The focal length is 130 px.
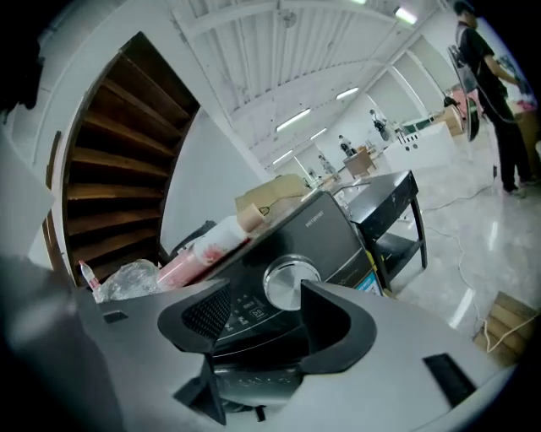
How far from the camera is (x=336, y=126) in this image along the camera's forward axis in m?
4.308

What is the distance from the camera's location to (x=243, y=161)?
5.015 ft

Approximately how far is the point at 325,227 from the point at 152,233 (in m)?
2.037

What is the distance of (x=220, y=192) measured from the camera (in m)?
1.524

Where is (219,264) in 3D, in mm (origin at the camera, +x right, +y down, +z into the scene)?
(-68, 66, 161)

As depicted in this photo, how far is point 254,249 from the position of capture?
13.7 cm

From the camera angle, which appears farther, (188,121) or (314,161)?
(314,161)

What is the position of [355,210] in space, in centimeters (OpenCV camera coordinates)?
(48.7, -3.3, 64.2)

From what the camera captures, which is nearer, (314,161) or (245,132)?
(245,132)

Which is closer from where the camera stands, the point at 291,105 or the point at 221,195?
the point at 221,195

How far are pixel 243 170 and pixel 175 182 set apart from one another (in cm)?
91.4

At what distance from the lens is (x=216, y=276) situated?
0.136 metres

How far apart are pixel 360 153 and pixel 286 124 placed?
2393 millimetres

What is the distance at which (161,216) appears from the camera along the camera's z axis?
141.0 cm

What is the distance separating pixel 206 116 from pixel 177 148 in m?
0.602

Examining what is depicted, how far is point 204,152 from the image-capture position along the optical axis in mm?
1435

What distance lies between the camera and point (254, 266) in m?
0.138
